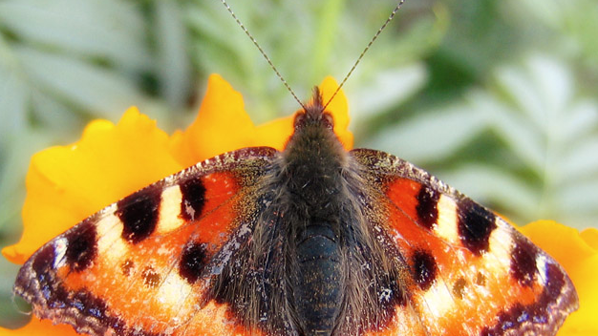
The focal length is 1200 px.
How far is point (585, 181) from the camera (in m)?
0.155
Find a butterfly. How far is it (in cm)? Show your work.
Location: (301, 278)
Edge pixels: (22, 266), (572, 289)
Size in pixels = sqrt((572 - 22)^2 + (289 - 266)^2) = 550 px
Real size: about 4.7 cm
Depth = focal length * real size / size in pixels = 1200 * 4.7 / 550 = 10.3 cm
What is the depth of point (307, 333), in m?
0.104
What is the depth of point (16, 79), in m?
0.130
